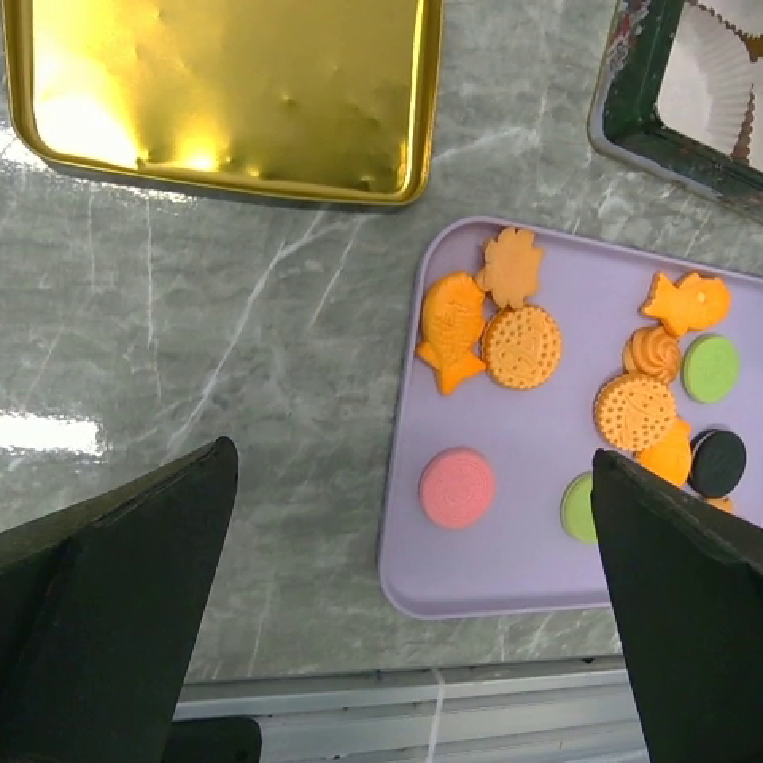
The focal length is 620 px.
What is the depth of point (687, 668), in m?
0.092
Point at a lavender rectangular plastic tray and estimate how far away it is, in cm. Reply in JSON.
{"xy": [514, 563], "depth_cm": 37.4}
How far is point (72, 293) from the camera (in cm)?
26.5
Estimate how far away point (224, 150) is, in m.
0.276
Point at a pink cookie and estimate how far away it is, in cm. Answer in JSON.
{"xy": [458, 480], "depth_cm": 34.4}
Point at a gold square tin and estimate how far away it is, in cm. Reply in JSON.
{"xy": [291, 99], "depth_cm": 28.4}
